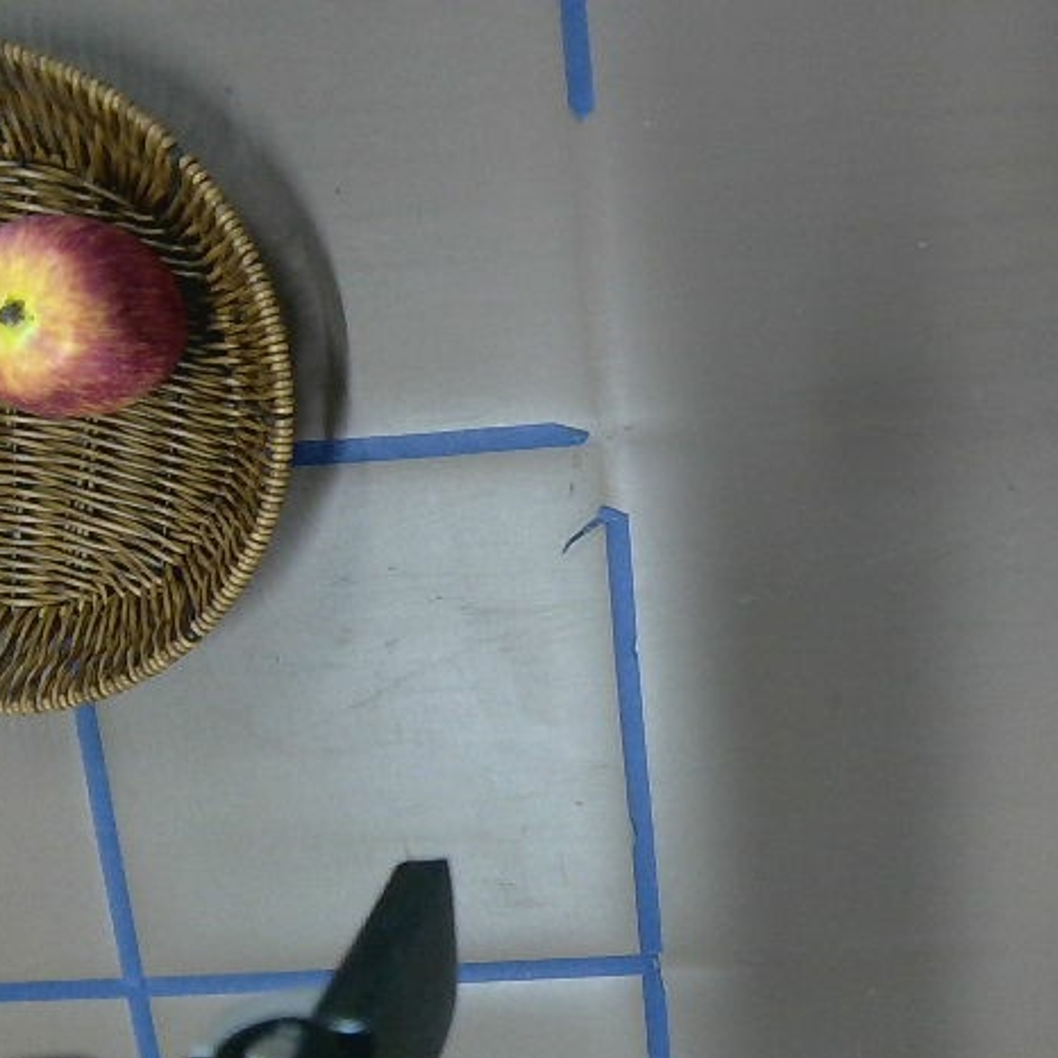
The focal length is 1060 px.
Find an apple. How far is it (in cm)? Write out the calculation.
Position in the image: (66, 307)
Edge pixels: (69, 216), (69, 416)
Size in the image = 416 - 216 = 200 px
Physical size ~ 7.1 cm
Depth = focal length * physical size / size in the image = 1060 * 7.1 / 200 = 37.6 cm
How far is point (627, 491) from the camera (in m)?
0.433
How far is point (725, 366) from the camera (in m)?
0.422
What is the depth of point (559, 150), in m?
0.407
